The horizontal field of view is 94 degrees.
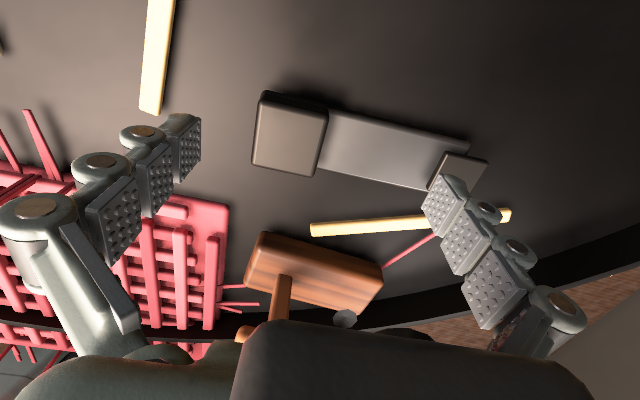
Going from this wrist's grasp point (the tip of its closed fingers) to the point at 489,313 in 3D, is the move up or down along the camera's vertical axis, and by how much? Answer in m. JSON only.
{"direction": "down", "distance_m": 0.055}

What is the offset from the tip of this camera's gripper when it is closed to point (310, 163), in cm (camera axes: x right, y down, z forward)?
(-0.7, -0.9, 6.5)

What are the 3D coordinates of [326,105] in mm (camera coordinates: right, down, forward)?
(5, -67, 211)

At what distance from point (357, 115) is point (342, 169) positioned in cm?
4.3

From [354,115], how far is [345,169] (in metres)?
0.043

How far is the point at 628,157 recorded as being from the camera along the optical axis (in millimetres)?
239

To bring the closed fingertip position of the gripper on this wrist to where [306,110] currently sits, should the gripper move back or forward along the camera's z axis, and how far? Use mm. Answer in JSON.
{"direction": "forward", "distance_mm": 45}

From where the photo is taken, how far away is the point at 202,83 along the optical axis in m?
0.210

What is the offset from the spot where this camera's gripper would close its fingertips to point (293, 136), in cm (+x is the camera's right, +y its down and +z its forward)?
(-1.8, -2.6, 5.3)

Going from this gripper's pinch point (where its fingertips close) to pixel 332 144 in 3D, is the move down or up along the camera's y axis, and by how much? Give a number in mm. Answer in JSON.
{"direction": "up", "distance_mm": 24}

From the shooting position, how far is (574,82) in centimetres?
20.7

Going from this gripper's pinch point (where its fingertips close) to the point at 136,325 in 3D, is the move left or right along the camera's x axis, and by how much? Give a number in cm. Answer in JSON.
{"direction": "left", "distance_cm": 3.8}

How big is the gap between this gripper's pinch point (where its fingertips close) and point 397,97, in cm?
10.2

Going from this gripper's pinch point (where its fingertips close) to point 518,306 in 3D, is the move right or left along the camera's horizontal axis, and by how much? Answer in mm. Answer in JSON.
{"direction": "right", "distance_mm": 64}

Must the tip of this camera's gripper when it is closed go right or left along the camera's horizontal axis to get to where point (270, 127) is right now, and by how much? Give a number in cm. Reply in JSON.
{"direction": "left", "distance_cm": 3.3}

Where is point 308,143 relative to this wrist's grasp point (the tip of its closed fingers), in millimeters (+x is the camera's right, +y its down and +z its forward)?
(-8, -22, 56)

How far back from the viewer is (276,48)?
0.645ft

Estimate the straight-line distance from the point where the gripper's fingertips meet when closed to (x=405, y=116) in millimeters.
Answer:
106

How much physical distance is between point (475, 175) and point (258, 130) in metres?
0.163

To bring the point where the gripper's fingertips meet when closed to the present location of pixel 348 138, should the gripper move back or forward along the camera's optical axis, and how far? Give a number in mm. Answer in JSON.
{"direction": "forward", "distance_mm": 71}
